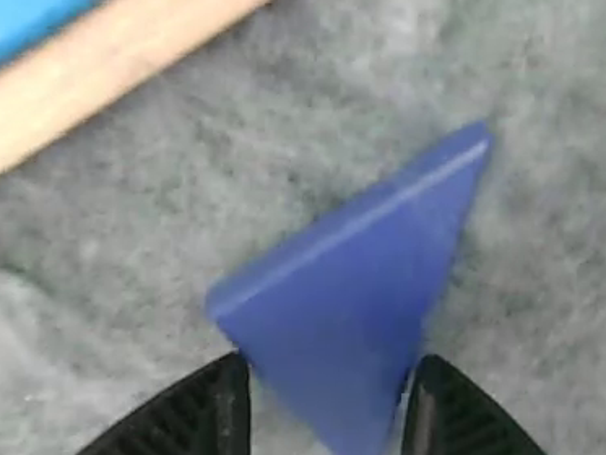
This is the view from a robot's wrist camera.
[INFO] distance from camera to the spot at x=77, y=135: 0.11 m
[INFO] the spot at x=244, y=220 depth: 0.12 m
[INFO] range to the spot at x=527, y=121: 0.11 m
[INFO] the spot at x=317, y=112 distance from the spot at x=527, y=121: 0.03 m
